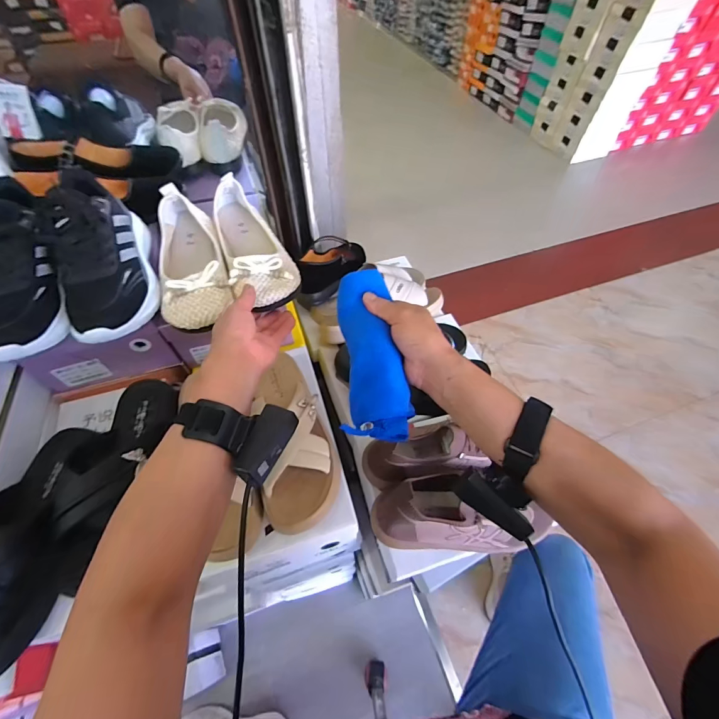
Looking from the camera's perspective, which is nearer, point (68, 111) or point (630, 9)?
point (68, 111)

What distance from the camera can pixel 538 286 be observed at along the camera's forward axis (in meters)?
1.77

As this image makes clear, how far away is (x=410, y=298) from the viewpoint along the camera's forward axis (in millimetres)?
670

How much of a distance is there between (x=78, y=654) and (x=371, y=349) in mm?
297

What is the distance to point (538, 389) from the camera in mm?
1313

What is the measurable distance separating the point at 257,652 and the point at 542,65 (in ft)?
10.01

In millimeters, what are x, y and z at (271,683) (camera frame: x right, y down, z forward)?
(-202, 745, 825)

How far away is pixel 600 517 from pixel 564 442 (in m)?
0.06

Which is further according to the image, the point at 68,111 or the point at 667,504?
the point at 68,111

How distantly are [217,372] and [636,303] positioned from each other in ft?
5.82

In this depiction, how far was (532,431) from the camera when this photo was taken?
0.31 m

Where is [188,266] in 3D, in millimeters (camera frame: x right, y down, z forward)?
(-261, -142, 547)

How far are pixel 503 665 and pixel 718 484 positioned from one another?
3.331 feet

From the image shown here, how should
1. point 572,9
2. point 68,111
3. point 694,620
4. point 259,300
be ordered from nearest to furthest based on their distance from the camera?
1. point 694,620
2. point 259,300
3. point 68,111
4. point 572,9

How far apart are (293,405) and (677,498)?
136.5 centimetres

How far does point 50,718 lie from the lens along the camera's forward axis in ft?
0.60

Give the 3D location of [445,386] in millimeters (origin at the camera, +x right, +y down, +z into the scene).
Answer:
(84, 27, 348)

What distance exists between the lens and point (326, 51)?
700 millimetres

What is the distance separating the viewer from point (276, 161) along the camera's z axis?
2.039 feet

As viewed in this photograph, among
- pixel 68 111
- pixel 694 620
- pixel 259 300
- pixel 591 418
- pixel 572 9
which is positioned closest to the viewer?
pixel 694 620

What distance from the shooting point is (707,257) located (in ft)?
5.67

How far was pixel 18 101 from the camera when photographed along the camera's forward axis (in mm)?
541

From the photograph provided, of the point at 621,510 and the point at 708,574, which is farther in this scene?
the point at 621,510
